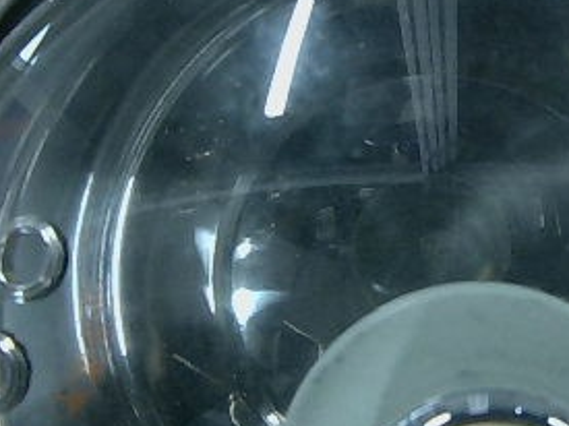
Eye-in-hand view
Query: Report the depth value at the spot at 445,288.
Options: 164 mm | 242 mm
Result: 164 mm
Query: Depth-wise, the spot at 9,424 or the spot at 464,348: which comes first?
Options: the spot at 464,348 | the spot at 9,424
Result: the spot at 464,348
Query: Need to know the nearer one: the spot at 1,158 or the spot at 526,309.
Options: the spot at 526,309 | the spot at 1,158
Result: the spot at 526,309
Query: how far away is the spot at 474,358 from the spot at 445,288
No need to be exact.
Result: 19 mm
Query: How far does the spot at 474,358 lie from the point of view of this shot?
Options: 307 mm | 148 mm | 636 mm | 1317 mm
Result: 148 mm
